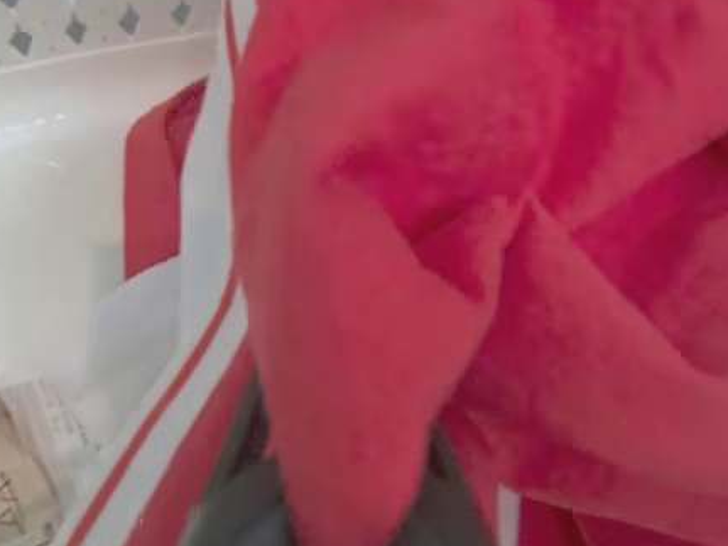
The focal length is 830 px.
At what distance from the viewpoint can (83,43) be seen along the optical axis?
18.5 cm

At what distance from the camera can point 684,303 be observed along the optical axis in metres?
0.121

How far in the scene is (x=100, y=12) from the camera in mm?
176

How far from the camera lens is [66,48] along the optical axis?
18.4 centimetres

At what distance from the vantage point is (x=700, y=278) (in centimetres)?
12.1

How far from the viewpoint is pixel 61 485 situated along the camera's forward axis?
0.683ft

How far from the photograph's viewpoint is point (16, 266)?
20.7 centimetres
